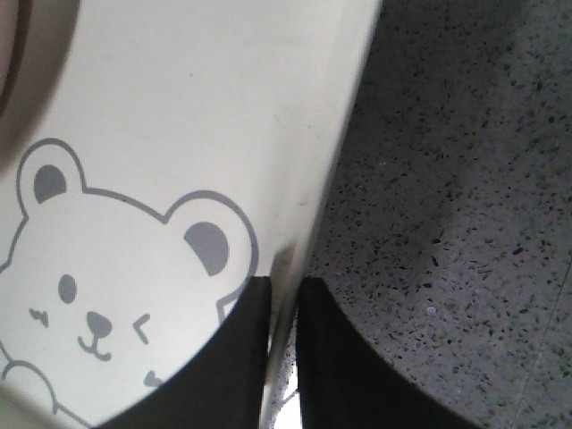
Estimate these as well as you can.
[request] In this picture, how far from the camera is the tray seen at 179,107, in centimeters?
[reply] 14.0 centimeters
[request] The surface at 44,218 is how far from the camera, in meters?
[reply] 0.161 meters
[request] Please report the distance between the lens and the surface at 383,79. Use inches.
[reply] 8.2 inches
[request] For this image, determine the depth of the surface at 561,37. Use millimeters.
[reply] 182 millimeters
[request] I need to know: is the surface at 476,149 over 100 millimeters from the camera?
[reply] Yes
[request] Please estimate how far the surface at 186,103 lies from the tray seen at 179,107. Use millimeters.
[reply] 3 millimeters
